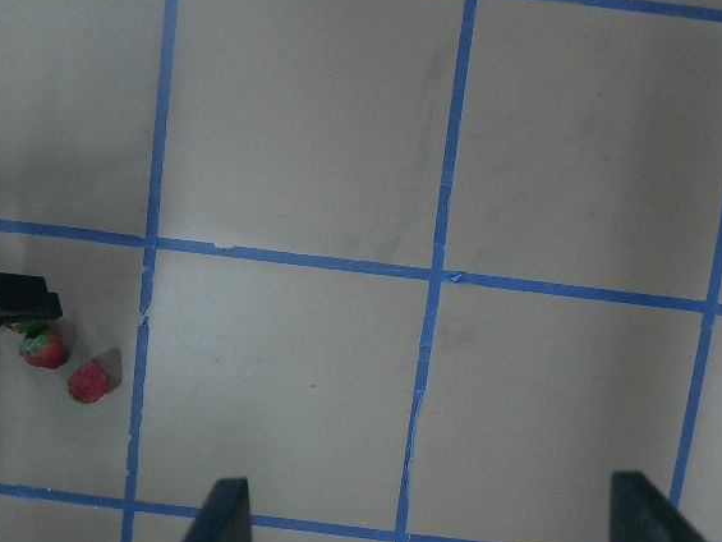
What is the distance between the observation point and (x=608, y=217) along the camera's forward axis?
1.618 ft

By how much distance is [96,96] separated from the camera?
0.499 meters

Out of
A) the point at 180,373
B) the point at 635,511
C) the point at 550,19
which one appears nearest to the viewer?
the point at 635,511

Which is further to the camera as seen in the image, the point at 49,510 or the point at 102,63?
the point at 49,510

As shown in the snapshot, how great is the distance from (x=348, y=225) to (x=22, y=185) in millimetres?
276

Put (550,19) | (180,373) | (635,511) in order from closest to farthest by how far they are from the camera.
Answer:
1. (635,511)
2. (550,19)
3. (180,373)

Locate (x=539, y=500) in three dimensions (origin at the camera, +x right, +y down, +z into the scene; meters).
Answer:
(0.159, 0.204, 0.521)

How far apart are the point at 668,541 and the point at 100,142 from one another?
504mm

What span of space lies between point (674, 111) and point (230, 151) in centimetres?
36.9

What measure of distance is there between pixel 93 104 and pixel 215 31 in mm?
118

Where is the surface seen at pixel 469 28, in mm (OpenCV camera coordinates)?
(88, -197, 482)

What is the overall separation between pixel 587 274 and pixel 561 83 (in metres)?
0.160

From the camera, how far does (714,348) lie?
501 millimetres

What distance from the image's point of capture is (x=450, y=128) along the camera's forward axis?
0.491 m

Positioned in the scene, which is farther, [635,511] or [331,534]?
[331,534]

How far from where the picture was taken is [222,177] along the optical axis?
502 millimetres

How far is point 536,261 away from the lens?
0.499 m

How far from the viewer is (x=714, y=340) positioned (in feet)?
1.641

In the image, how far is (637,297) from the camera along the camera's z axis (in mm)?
499

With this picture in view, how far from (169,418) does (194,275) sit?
0.129 meters

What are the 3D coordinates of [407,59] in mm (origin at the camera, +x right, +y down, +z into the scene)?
(38, -173, 486)

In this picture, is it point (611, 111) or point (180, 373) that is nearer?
point (611, 111)

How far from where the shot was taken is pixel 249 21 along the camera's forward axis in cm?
48.8
